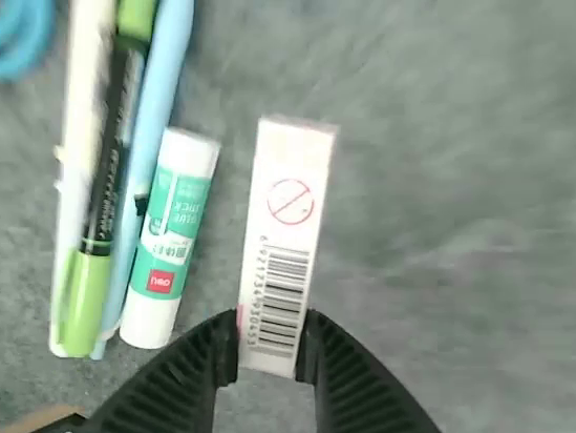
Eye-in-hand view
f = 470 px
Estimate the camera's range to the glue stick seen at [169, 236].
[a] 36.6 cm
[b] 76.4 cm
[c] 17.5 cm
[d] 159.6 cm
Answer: [c]
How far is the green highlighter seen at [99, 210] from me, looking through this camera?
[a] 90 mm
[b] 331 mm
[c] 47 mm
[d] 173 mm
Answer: [d]
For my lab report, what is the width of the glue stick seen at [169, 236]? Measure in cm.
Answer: 1.9 cm
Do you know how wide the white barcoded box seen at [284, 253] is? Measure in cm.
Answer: 1.8 cm
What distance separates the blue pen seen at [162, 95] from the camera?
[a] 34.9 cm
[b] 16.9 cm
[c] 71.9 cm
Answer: [b]
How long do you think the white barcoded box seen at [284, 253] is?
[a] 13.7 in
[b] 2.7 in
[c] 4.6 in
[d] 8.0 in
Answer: [b]
